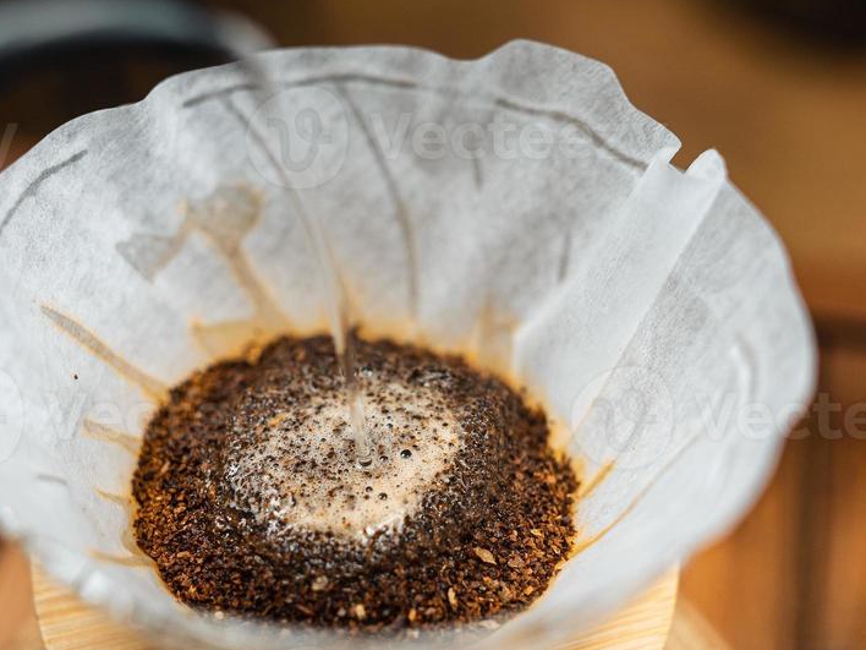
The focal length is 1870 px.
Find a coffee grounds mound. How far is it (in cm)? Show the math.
Pixel: (347, 508)
Opposite edges: (132, 480), (571, 504)
Size in the image = √((571 − 132)² + (504 − 480)²) = 440 px
Physical size ≈ 6.0 cm
Distance = focal length × physical size ÷ size in the image = 1870 × 6.0 ÷ 440 = 25.5 cm
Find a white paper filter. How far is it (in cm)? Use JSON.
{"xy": [426, 263], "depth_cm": 28.3}
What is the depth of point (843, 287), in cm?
41.6
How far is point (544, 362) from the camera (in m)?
0.277
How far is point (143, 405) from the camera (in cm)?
27.2
